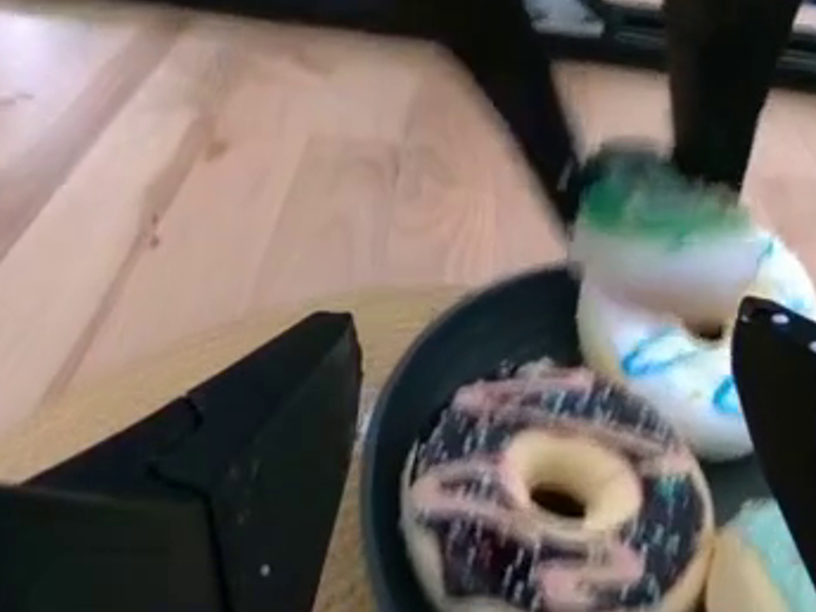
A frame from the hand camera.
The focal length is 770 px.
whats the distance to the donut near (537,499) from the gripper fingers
Something like 117 mm.

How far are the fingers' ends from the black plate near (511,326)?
151 mm.

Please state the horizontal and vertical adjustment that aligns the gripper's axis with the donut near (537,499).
It's 5 mm right and 93 mm down.

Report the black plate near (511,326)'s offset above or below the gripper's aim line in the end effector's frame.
It's 75 mm down.

